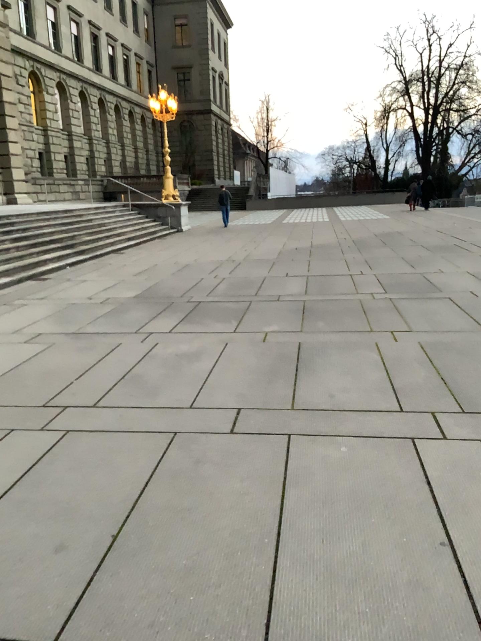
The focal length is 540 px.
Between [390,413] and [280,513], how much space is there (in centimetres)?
138

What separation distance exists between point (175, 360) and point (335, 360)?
147 cm

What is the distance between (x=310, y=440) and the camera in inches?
130

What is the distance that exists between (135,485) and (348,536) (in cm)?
116

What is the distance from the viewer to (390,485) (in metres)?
2.76

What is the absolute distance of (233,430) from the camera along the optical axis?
3.49 m

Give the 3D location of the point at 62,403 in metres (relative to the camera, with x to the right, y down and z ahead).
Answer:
(-1.35, 0.68, 4.07)

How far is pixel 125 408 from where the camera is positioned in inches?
155

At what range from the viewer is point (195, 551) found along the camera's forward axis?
2324mm

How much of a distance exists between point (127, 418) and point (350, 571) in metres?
2.04

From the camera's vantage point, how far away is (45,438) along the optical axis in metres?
3.49

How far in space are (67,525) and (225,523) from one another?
0.75 metres

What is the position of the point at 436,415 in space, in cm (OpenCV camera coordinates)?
(130, 68, 355)

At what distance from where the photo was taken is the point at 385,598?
201cm

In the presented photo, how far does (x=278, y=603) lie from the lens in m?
2.02

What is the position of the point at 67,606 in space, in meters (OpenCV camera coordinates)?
(-0.66, 1.12, 2.05)

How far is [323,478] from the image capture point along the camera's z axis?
286 centimetres
